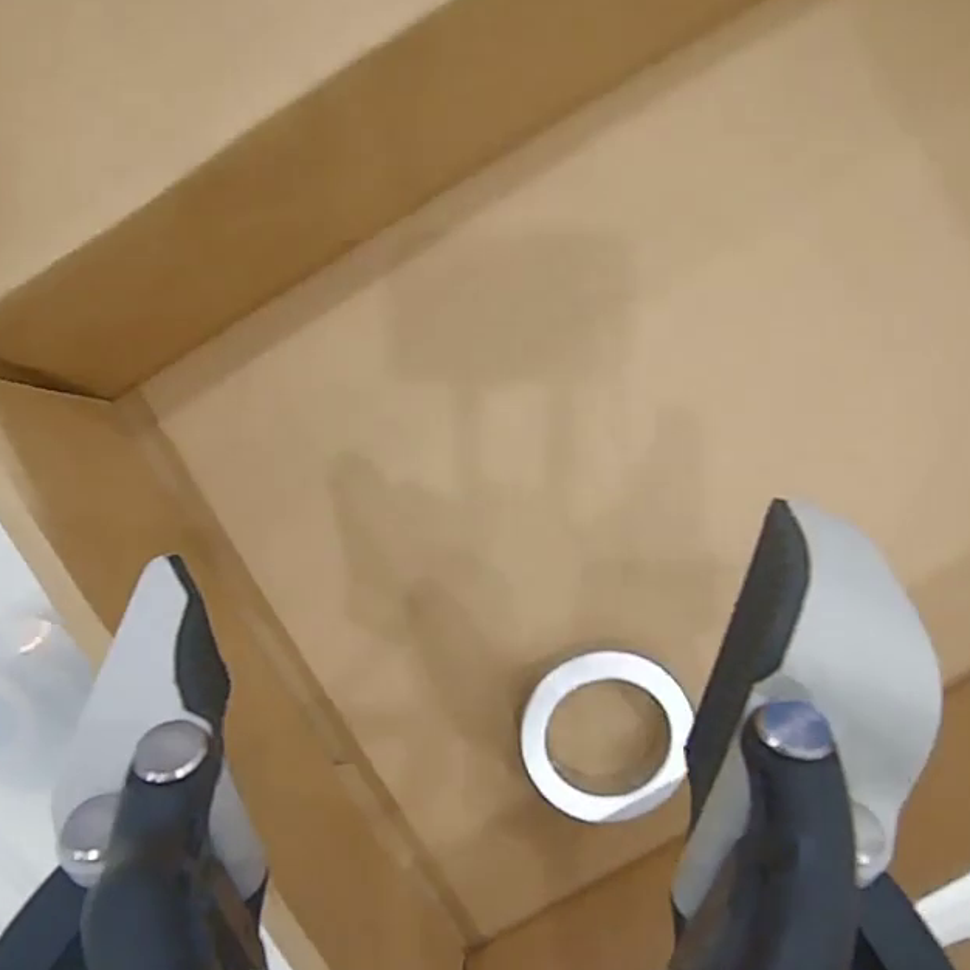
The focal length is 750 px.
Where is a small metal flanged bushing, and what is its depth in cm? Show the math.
Pixel: (574, 674)
Edges: (594, 823), (616, 649)
Span in the image = sqrt((616 - 594)^2 + (823 - 649)^2) = 175 px
Real span ≈ 5.0 cm
Distance = focal length * real span / span in the image = 750 * 5.0 / 175 = 21.4 cm
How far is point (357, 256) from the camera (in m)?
0.22
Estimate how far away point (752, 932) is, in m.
0.07
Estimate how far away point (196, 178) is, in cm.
15.7
